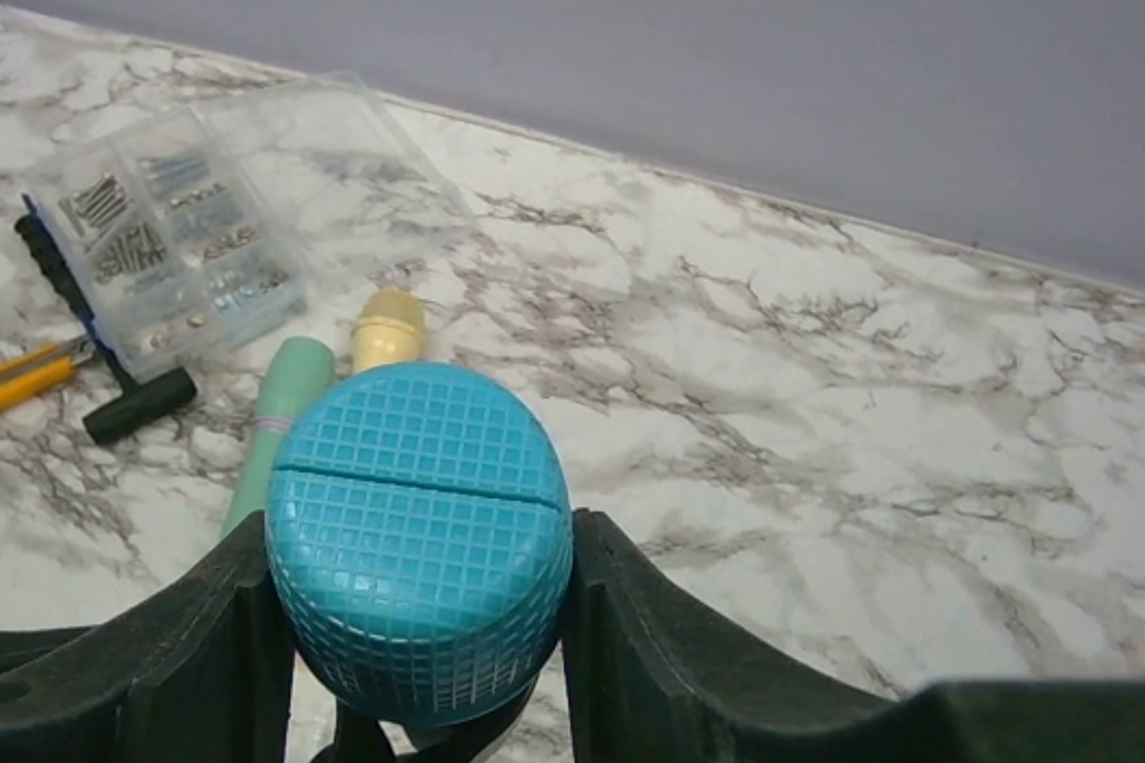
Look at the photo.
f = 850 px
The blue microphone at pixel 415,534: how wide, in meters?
about 0.040 m

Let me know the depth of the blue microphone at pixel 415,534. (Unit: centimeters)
about 10.9 cm

